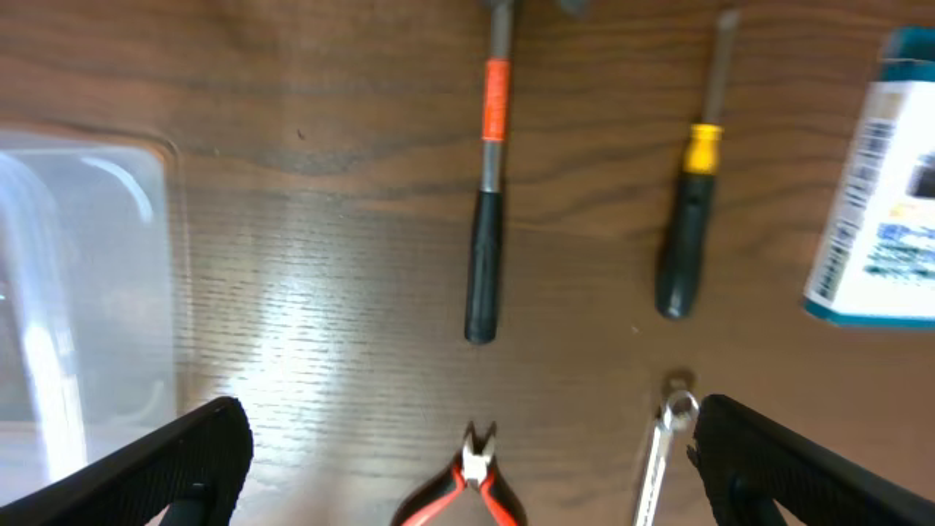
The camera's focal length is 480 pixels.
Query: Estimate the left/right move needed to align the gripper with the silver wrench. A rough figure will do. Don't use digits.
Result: right thirteen centimetres
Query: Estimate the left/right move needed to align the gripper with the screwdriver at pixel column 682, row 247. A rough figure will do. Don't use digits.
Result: right eleven centimetres
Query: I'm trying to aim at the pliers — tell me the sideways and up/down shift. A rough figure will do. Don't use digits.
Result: right zero centimetres; down sixteen centimetres
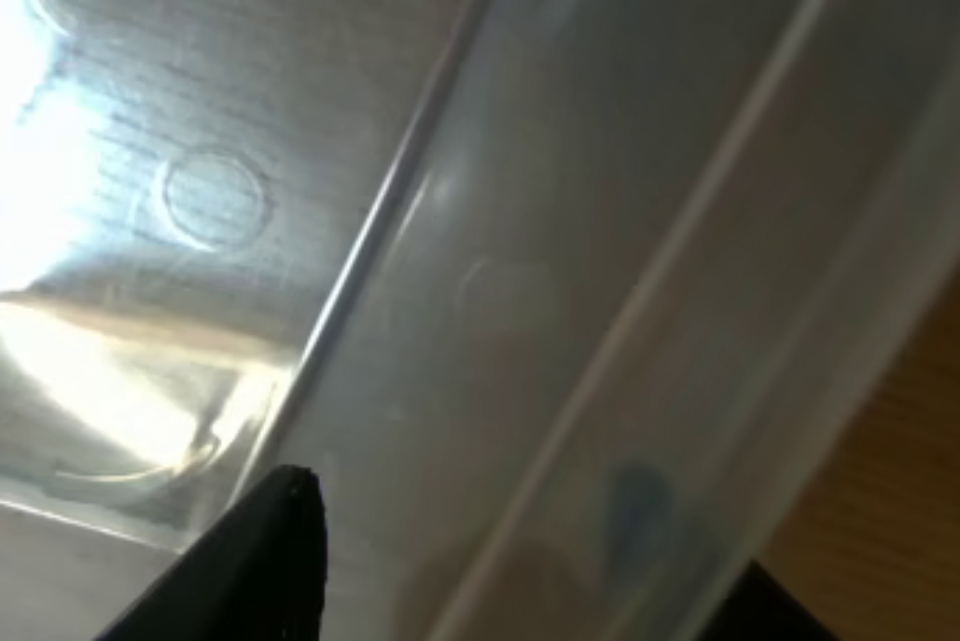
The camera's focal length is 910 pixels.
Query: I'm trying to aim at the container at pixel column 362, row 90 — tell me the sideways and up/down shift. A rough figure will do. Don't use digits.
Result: left one centimetre; up three centimetres
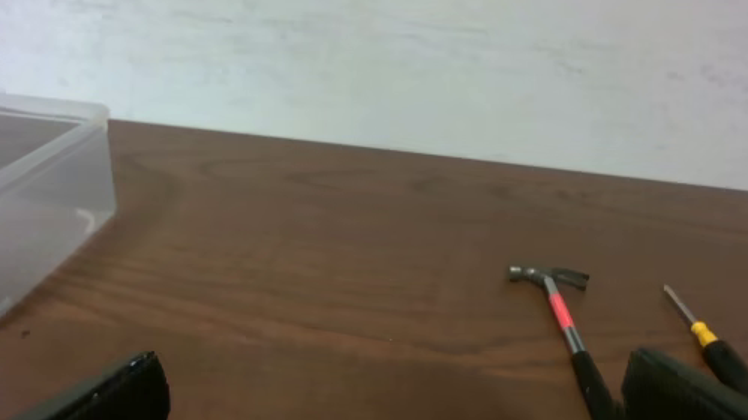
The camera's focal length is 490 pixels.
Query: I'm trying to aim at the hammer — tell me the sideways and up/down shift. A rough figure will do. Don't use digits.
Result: right thirteen centimetres; down sixteen centimetres
